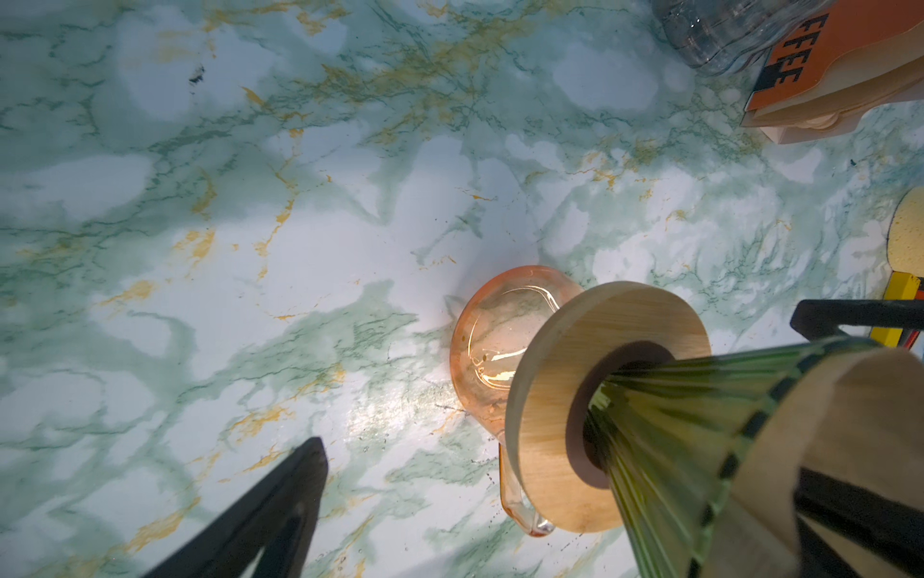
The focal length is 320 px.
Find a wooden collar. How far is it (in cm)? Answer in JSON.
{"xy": [550, 374], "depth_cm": 11.5}
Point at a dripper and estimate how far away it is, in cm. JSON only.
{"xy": [675, 425], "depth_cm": 8.4}
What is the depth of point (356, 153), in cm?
17.4
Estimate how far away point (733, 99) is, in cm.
26.1
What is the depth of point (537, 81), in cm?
20.2
